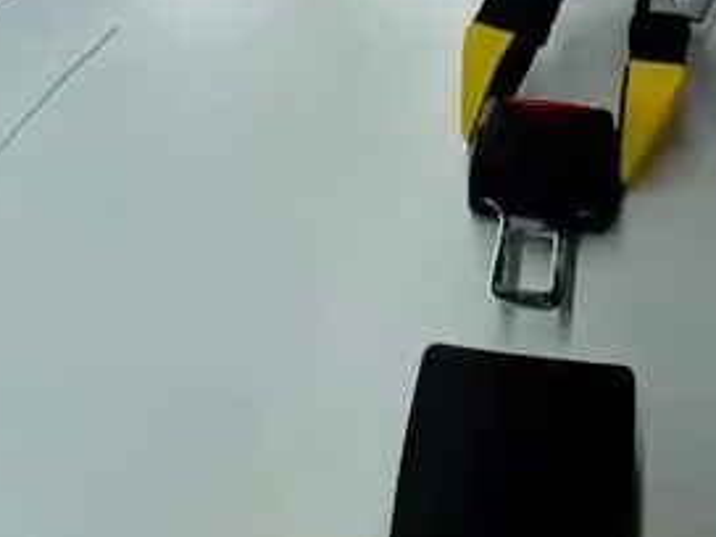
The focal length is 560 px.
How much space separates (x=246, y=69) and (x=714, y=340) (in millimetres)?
263

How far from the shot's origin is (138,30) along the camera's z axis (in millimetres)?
378

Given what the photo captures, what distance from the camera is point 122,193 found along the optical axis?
24.1 centimetres

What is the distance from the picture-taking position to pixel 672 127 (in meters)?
0.21

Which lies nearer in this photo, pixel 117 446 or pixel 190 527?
pixel 190 527

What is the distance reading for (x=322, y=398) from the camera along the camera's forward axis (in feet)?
0.53

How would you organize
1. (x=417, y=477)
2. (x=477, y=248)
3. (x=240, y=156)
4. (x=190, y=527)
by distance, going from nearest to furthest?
(x=417, y=477) → (x=190, y=527) → (x=477, y=248) → (x=240, y=156)

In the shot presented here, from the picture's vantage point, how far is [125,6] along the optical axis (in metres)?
0.43

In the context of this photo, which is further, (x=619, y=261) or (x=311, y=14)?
(x=311, y=14)

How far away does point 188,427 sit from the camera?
0.16 meters

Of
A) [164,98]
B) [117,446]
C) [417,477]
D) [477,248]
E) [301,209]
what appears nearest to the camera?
[417,477]

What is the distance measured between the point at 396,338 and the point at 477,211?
0.06 metres

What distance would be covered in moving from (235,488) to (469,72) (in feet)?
0.56

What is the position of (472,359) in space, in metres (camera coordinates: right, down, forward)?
(0.024, 0.019, 0.114)

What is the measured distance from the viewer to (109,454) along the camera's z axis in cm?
16.1

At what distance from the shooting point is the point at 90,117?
29.9 centimetres

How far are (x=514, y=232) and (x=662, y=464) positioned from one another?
0.296ft

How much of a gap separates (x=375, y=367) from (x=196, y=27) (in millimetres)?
297

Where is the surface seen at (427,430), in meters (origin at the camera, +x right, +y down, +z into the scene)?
(0.013, 0.032, 0.108)

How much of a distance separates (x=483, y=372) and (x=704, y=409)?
7.8 centimetres

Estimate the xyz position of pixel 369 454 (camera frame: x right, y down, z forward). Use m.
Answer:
(0.002, 0.050, 0.147)

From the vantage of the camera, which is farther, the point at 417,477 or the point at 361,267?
the point at 361,267

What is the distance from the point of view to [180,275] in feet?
0.66
